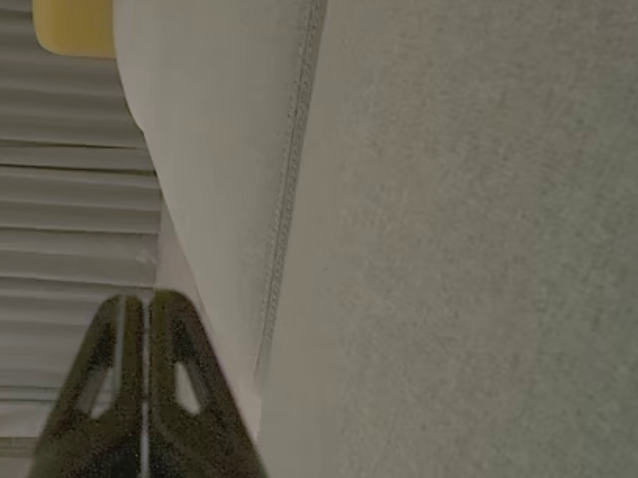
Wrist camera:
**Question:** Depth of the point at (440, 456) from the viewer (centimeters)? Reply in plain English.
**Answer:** The point at (440, 456) is at a depth of 24.5 cm.

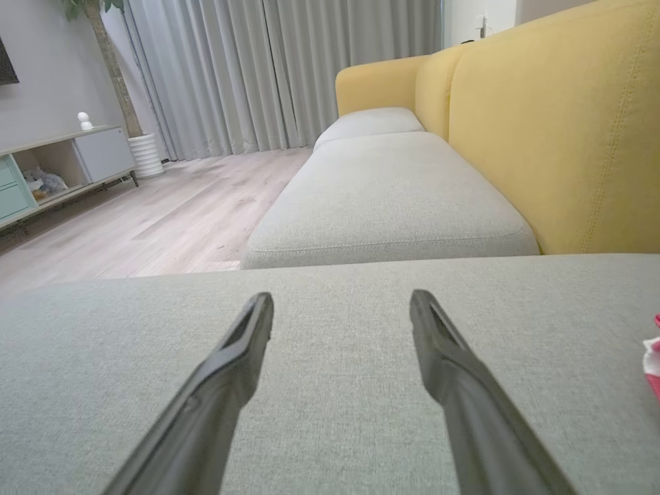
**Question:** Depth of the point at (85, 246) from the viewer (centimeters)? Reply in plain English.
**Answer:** The point at (85, 246) is at a depth of 180.3 cm.

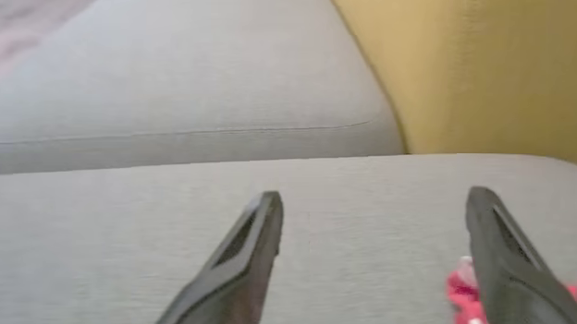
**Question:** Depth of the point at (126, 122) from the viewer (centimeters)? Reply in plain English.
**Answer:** The point at (126, 122) is at a depth of 58.2 cm.

